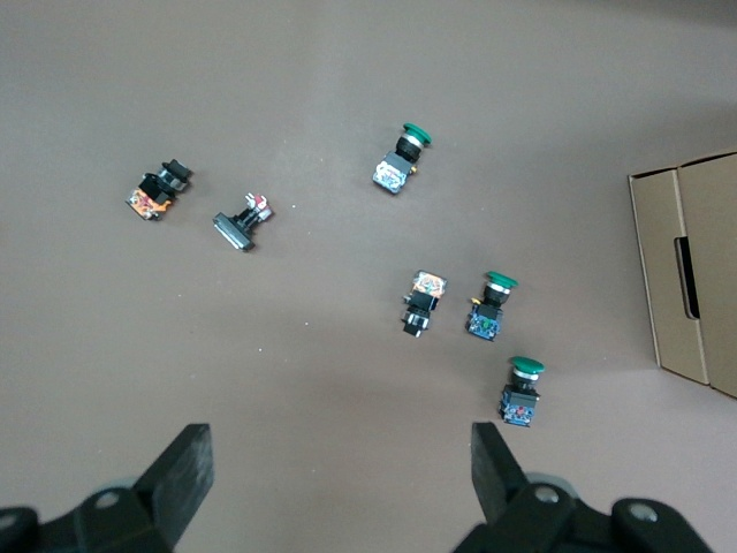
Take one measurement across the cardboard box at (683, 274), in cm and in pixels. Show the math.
Real size ≈ 23.2 cm
Edges: (683, 165), (683, 375)
Apparent size = 375 - 165 = 210 px
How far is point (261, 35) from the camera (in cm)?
52.8
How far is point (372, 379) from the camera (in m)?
0.555
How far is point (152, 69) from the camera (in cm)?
53.5
